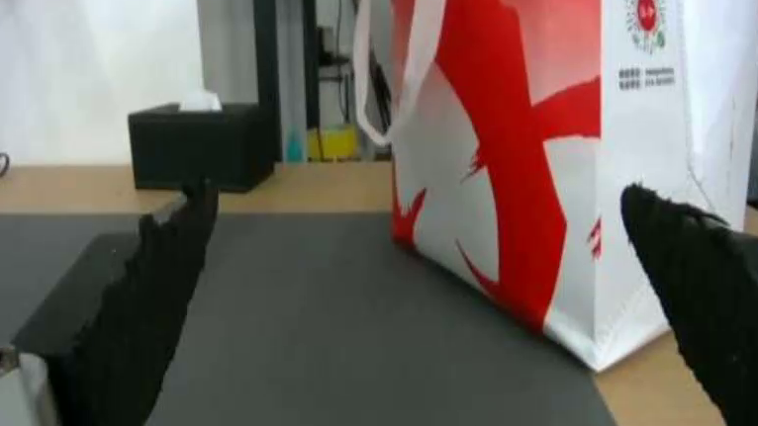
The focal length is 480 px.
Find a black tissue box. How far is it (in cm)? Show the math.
Location: (224, 148)
Edge pixels: (131, 148), (274, 148)
Size in pixels = 274 - 131 = 143 px
Actual size: about 22.7 cm
Depth = focal length * actual size / size in pixels = 480 * 22.7 / 143 = 76.2 cm
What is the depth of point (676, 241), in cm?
10.5
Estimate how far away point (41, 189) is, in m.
0.800
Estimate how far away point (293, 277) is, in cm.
50.5
